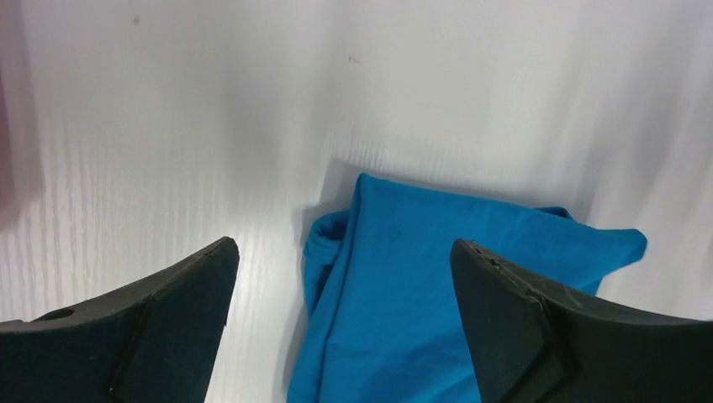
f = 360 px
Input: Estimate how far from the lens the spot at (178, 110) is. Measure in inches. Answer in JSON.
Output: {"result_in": 6.9}
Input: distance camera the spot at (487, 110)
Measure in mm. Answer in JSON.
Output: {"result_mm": 240}
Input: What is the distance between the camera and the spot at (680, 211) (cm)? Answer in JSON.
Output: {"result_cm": 35.1}
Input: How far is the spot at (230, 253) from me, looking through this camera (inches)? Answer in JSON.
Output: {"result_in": 5.4}
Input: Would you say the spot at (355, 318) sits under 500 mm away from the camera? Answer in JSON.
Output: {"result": true}
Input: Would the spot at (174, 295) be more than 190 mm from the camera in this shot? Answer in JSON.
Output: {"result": false}
